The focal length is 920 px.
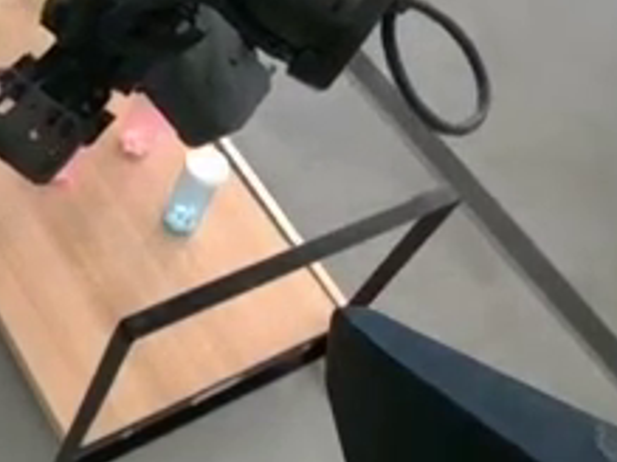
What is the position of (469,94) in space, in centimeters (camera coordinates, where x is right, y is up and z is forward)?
(34.9, 31.4, 224.9)

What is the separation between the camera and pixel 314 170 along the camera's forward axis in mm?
1948

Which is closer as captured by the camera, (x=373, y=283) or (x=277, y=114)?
(x=373, y=283)

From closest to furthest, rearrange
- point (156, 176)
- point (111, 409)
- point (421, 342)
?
point (421, 342)
point (111, 409)
point (156, 176)

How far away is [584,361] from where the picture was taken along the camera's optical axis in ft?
6.25

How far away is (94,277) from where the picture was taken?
1.771 feet

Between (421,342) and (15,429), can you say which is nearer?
(421,342)

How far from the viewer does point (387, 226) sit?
0.47 m

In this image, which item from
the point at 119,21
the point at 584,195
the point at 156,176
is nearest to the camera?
the point at 119,21

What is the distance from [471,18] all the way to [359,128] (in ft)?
1.87

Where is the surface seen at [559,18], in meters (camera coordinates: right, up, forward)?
(0.622, 0.551, 2.588)

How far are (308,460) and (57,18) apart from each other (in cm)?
30.6

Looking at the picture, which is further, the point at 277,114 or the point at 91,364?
the point at 277,114

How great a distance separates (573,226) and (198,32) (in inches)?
70.32

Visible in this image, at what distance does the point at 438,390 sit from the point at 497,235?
1.97 metres

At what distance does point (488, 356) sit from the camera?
1.83m

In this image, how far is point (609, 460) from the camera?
0.08 m

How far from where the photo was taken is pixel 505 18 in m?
2.51

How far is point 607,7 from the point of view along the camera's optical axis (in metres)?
2.69

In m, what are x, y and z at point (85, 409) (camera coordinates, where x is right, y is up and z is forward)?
(-0.106, -0.086, 0.434)

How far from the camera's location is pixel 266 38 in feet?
1.32

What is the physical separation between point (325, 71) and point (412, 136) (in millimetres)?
1732

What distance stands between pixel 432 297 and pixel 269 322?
1.32 metres
